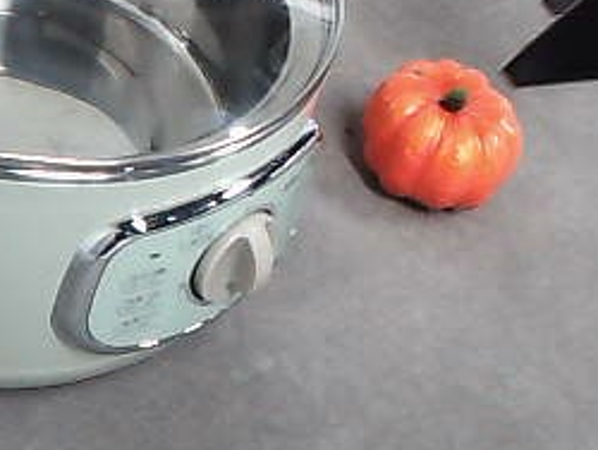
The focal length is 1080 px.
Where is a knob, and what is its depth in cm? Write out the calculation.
Location: (235, 264)
Endpoints: (197, 296), (269, 236)
Span in the image = sqrt((269 - 197)^2 + (296 - 236)^2) = 94 px
True span ≈ 3.4 cm
Depth = focal length * true span / span in the image = 1080 * 3.4 / 94 = 39.1 cm
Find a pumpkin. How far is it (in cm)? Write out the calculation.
Location: (438, 130)
Endpoints: (364, 134), (520, 134)
Span in the image = 520 - 364 = 156 px
True span ≈ 8.1 cm
Depth = focal length * true span / span in the image = 1080 * 8.1 / 156 = 56.1 cm
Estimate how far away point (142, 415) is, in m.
0.445
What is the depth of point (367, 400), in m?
0.481
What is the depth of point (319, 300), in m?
0.512
